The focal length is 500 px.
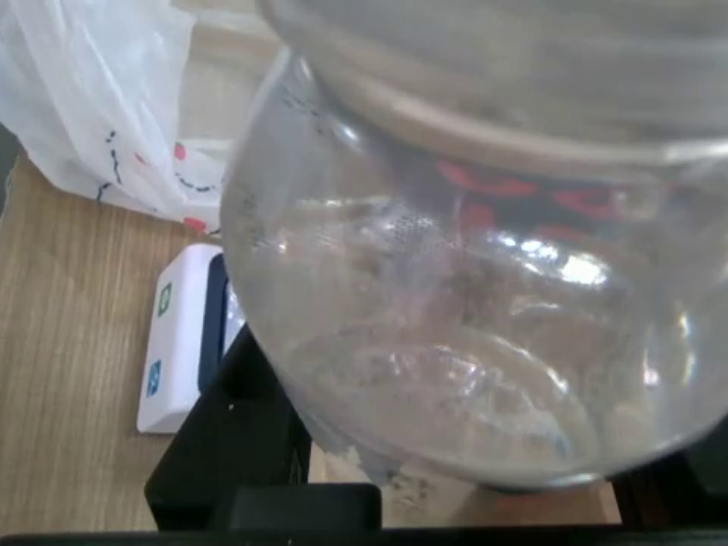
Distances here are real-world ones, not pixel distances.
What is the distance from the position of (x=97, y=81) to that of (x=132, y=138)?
0.108ft

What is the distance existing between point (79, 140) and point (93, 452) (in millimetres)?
175

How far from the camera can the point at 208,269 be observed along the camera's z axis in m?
0.28

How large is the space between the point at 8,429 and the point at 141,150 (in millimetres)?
146

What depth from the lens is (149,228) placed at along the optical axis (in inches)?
13.17

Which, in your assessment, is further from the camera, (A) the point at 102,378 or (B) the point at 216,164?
(B) the point at 216,164

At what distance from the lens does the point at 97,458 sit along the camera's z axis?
0.25 metres

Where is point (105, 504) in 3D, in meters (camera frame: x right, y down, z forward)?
(-0.125, 0.112, 0.247)

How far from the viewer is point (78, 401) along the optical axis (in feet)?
0.87

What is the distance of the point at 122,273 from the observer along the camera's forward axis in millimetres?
313

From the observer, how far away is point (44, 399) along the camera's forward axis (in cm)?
25.7

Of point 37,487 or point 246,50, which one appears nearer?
point 37,487

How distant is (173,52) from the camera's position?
29.4 centimetres

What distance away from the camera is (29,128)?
30.1 centimetres

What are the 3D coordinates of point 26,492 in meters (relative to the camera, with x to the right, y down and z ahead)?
(-0.153, 0.100, 0.235)

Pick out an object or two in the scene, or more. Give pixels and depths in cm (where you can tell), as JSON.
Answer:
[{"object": "clear bottle", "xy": [524, 273]}, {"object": "scanner", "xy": [188, 360], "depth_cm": 25.8}]

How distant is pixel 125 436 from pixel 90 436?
0.02m
